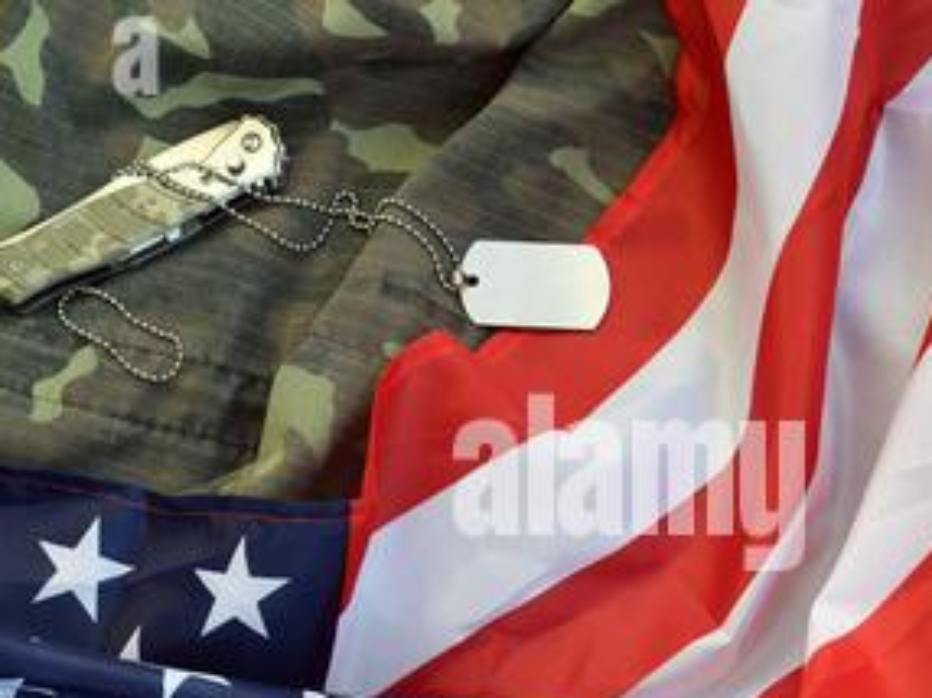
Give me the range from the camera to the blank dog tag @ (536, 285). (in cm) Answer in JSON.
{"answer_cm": 97.6}
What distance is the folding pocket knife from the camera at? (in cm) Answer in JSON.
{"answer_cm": 98.2}
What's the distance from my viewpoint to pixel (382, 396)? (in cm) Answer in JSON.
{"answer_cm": 95.5}
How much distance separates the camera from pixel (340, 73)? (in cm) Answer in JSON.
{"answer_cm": 99.8}
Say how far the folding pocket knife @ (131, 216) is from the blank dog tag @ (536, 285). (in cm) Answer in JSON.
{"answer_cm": 14.1}
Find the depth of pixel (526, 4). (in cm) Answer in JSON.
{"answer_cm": 98.8}
